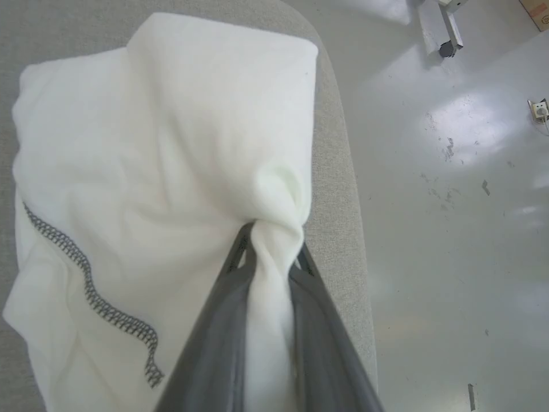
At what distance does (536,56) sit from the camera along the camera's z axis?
1569 mm

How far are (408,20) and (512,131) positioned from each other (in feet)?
2.174

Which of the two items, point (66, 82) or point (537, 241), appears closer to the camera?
point (66, 82)

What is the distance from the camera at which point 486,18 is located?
1.403 m

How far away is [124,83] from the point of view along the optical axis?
0.401 feet

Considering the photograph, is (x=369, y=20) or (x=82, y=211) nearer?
(x=82, y=211)

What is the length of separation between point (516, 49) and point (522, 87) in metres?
0.251

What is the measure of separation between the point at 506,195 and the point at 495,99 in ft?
1.454

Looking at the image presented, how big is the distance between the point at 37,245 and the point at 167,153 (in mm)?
84

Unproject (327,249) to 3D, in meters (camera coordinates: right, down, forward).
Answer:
(0.050, 0.041, 0.268)

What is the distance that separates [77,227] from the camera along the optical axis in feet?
0.395

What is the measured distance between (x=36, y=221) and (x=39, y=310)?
43mm

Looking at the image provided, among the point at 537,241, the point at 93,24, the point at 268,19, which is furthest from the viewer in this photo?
the point at 537,241

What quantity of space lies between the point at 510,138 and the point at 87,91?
156.5cm

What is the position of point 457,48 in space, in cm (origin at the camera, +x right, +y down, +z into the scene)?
(66.8, -57.4, 104.1)

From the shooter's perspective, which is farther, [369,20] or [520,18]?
[520,18]

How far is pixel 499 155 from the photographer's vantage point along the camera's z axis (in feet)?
3.780

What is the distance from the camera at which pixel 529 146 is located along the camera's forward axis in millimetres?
1282

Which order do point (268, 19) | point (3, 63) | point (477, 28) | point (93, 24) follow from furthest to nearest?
point (477, 28), point (268, 19), point (93, 24), point (3, 63)

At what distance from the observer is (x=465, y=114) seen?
1107 millimetres

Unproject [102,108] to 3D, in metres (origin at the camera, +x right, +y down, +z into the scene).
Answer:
(-0.078, -0.044, 0.122)

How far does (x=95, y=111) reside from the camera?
122mm

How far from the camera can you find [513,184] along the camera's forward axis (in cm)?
115.0
